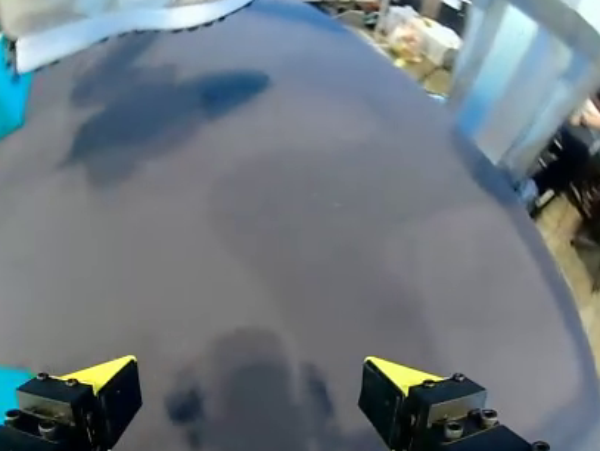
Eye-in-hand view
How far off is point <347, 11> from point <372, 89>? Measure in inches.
About 98.4 inches
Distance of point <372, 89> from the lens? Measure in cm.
About 44.5 centimetres
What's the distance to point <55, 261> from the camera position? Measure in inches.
About 10.0 inches
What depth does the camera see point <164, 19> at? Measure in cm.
About 22.1 centimetres
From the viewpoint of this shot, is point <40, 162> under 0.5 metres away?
Yep
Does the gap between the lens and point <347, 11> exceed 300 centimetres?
Nope
